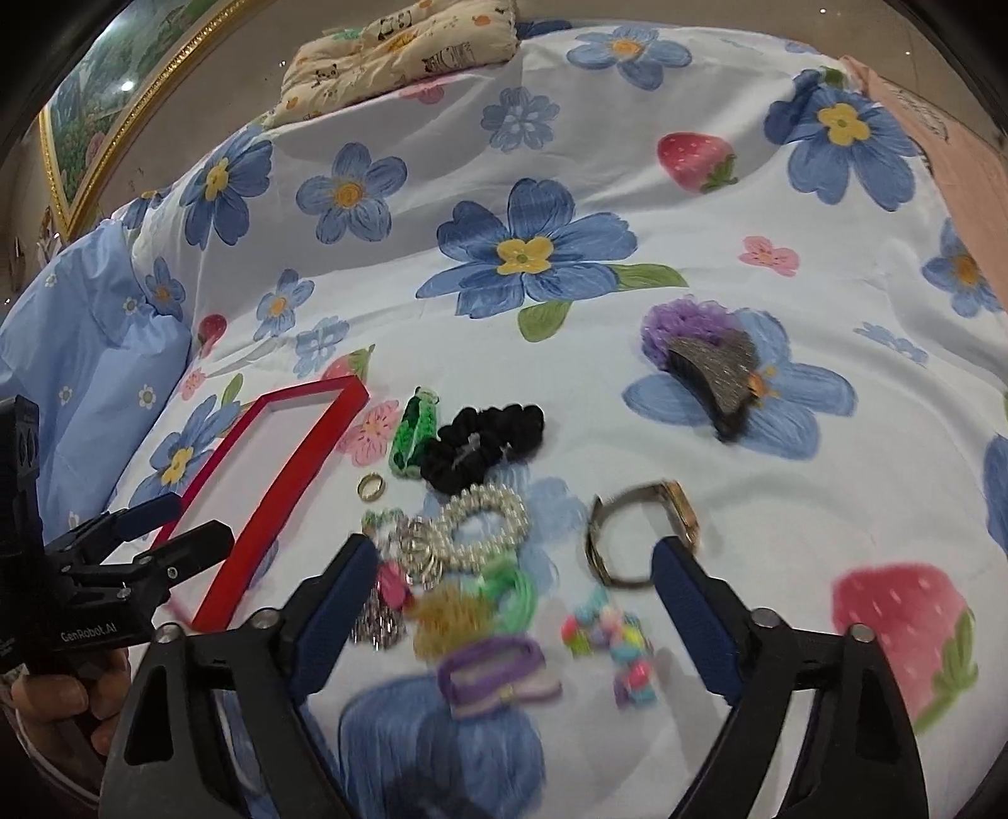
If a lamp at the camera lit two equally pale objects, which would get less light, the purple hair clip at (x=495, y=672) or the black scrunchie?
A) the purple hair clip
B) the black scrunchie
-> B
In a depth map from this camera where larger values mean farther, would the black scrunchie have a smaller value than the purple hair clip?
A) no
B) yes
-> A
